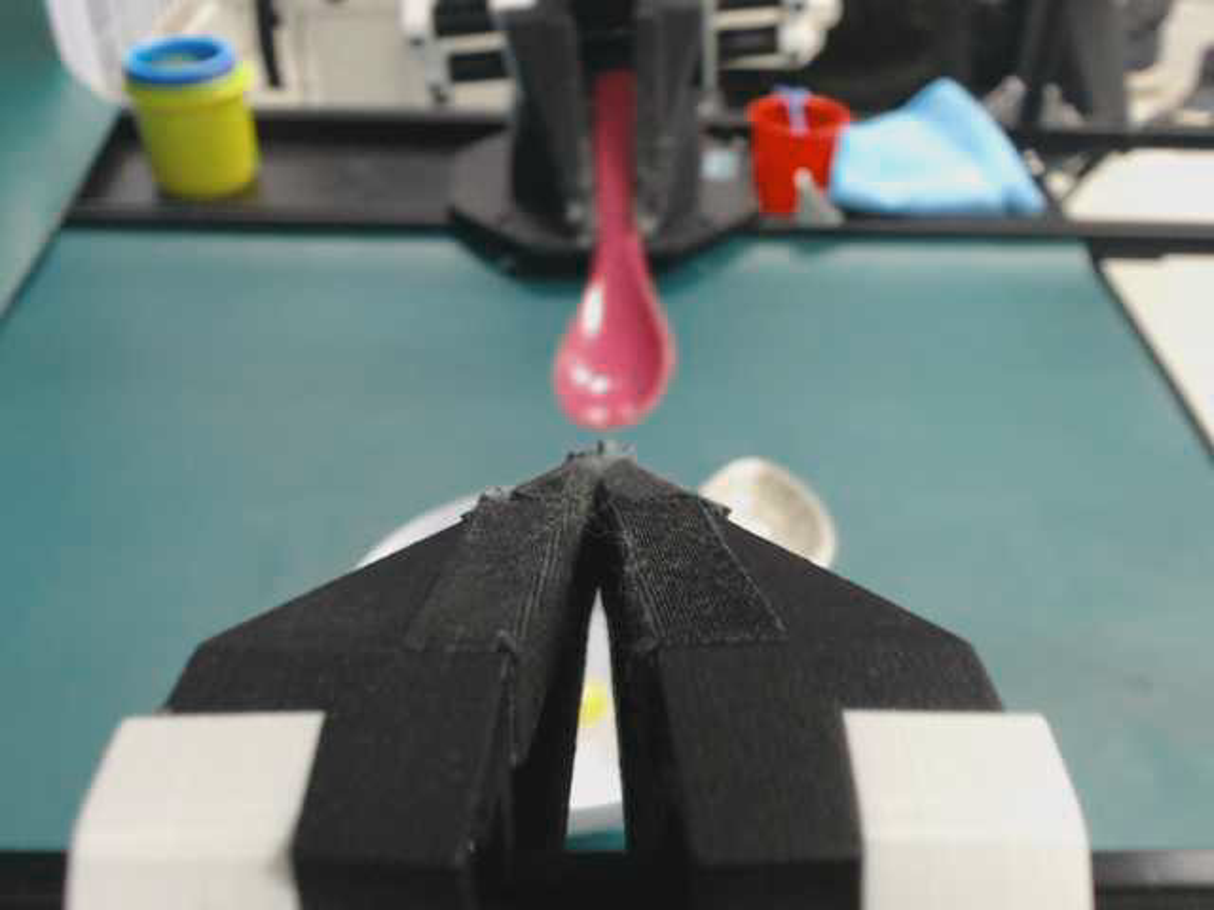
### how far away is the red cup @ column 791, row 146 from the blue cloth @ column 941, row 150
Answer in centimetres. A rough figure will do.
About 13 centimetres

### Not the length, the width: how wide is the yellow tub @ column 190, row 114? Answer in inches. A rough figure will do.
About 3 inches

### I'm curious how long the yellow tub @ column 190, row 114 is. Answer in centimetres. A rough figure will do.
About 11 centimetres

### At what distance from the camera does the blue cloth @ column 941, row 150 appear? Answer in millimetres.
About 847 millimetres

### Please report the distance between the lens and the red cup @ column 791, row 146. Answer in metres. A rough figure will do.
About 0.80 metres

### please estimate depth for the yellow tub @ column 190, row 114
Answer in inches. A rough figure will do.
About 30 inches

